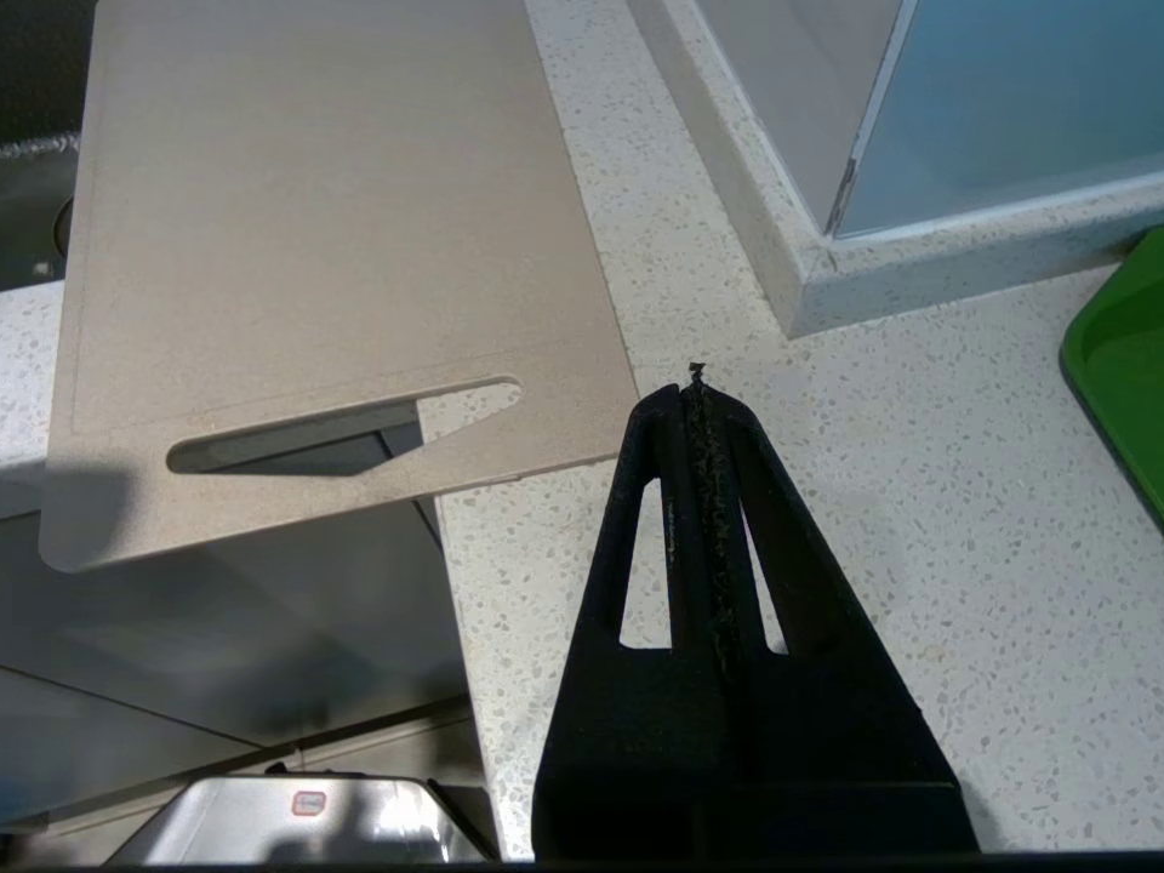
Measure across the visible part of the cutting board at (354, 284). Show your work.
True span ~ 26.6 cm
Edges: (67, 284), (604, 284)
Apparent span = 604 - 67 = 537 px
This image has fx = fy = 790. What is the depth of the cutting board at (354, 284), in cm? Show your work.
Distance = focal length * true span / apparent span = 790 * 26.6 / 537 = 39.1 cm
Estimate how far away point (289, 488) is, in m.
0.334
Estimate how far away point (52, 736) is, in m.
0.715
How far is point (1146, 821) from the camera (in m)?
0.276
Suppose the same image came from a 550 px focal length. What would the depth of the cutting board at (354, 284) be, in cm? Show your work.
Distance = focal length * true span / apparent span = 550 * 26.6 / 537 = 27.2 cm
